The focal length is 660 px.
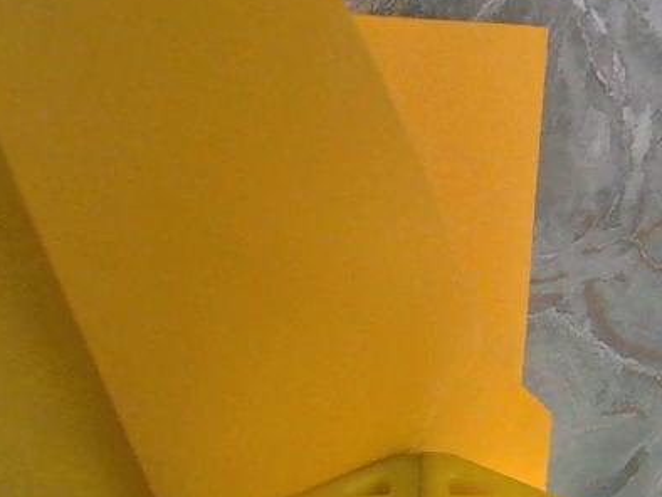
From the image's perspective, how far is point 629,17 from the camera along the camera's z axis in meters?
0.099

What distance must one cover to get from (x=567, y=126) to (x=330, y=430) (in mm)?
56

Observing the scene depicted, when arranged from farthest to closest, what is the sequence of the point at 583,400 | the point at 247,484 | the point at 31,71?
the point at 583,400 → the point at 247,484 → the point at 31,71

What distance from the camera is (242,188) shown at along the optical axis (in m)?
0.065

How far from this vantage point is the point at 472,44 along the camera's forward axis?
7.8cm

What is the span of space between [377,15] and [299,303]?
0.108 ft

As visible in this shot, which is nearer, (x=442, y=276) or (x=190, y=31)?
(x=190, y=31)

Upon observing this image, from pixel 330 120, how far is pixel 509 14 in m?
0.034

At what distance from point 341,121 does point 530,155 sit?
0.033 metres

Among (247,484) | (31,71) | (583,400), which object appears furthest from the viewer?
(583,400)

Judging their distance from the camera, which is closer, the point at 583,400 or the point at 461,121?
the point at 461,121

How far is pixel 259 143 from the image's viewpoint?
0.064m

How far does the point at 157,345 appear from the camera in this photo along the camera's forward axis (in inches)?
2.52

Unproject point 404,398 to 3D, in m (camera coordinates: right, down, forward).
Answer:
(0.009, 0.019, 0.083)

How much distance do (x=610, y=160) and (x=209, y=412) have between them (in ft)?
0.247

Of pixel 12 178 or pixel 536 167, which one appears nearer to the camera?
pixel 12 178

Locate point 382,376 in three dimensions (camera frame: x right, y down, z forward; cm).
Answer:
(0.6, 1.6, 8.0)

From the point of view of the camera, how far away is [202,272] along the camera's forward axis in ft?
0.212

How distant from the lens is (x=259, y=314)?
0.227 feet

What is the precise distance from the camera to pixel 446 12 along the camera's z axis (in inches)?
3.09

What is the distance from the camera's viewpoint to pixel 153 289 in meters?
0.062

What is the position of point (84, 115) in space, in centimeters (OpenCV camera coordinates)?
(-2.0, -1.1, 5.5)
